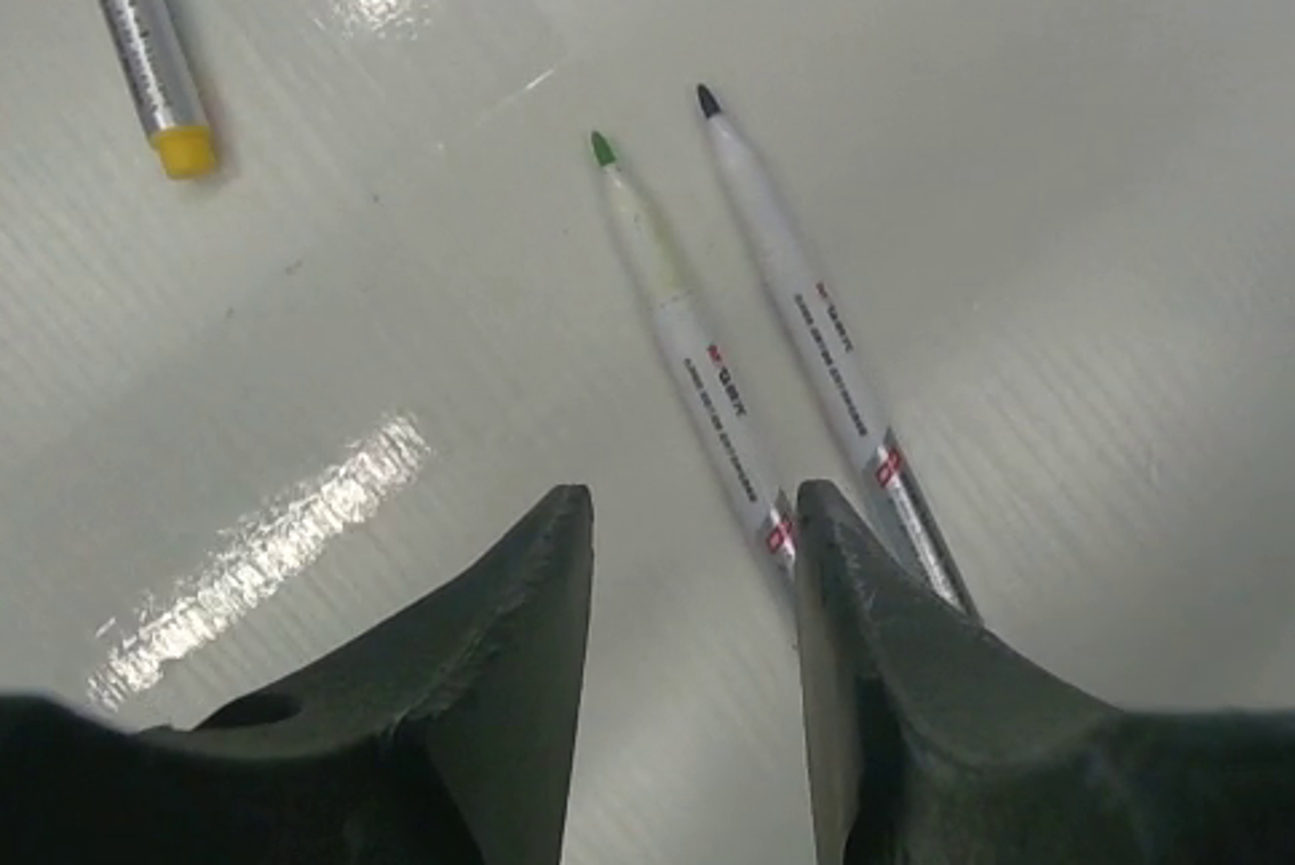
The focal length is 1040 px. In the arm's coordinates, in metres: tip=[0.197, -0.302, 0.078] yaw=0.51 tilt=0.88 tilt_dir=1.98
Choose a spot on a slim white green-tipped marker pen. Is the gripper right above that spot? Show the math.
Slim white green-tipped marker pen: at (688, 346)
Where the gripper would land: (672, 465)
Offset right in the image ≈ 0.003 m
Offset up in the image ≈ 0.024 m
Image right, in the arm's axes = (cos(yaw), sin(yaw)) = (cos(0.51), sin(0.51)) = (0.873, 0.488)
Image up, in the arm's axes = (-sin(yaw), cos(yaw)) = (-0.488, 0.873)
Move = offset right · image right + offset up · image up = 0.003 · (0.873, 0.488) + 0.024 · (-0.488, 0.873) = (-0.009, 0.022) m
New position = tip + move = (0.197, -0.302) + (-0.009, 0.022) = (0.188, -0.280) m
Distance to move = √((-0.009)² + 0.022²) = 0.024 m
Lined up (within 0.02 m)? 0.024 ≥ 0.02, so no
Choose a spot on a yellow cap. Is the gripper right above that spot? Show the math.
Yellow cap: at (183, 145)
Where the gripper would land: (672, 465)
Offset right in the image ≈ -0.090 m
Offset up in the image ≈ 0.060 m
Image right, in the arm's axes = (cos(yaw), sin(yaw)) = (cos(0.51), sin(0.51)) = (0.873, 0.488)
Image up, in the arm's axes = (-sin(yaw), cos(yaw)) = (-0.488, 0.873)
Move = offset right · image right + offset up · image up = -0.090 · (0.873, 0.488) + 0.060 · (-0.488, 0.873) = (-0.108, 0.008) m
New position = tip + move = (0.197, -0.302) + (-0.108, 0.008) = (0.089, -0.294) m
Distance to move = √((-0.108)² + 0.008²) = 0.108 m
Lined up (within 0.02 m)? 0.108 ≥ 0.02, so no
